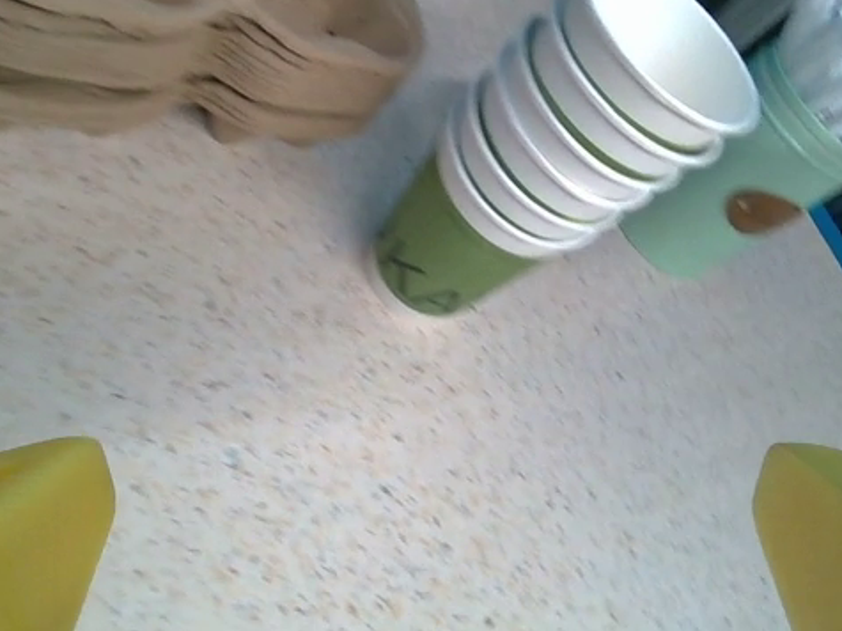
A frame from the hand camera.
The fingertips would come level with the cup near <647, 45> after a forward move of 23.5 centimeters.
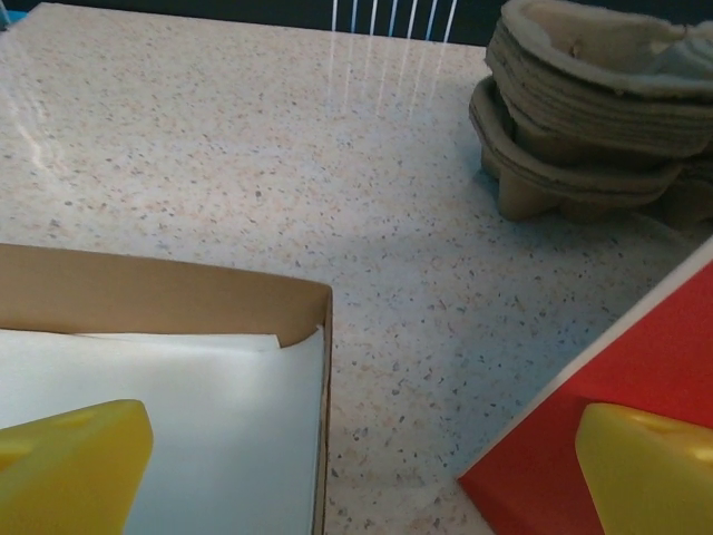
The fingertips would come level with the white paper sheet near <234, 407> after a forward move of 5.2 centimeters.
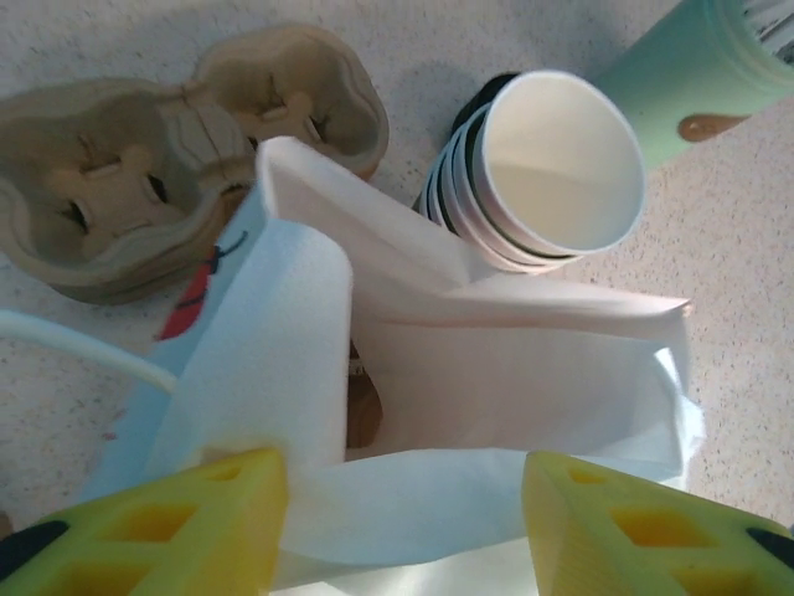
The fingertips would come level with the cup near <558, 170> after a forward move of 19.7 centimeters.
